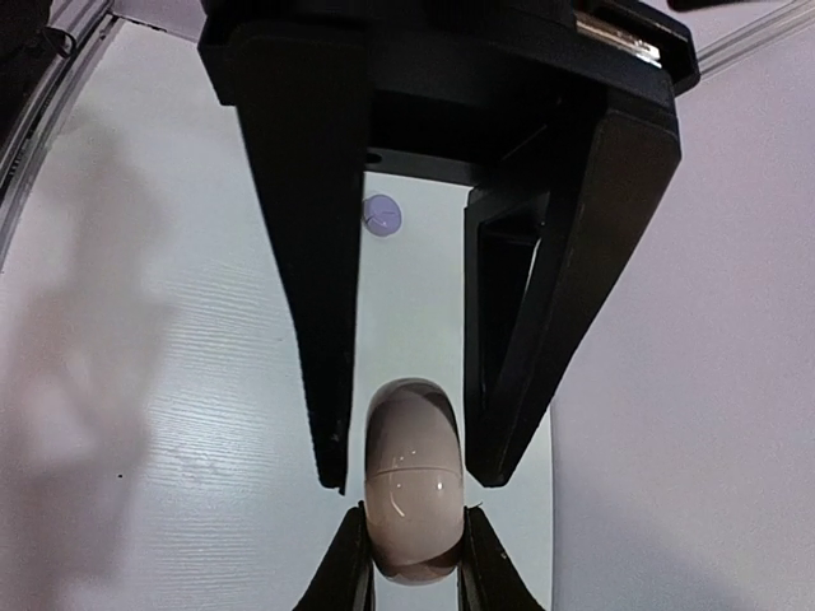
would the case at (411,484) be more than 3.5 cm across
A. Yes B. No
B
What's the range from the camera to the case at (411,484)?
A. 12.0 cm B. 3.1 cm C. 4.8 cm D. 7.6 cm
D
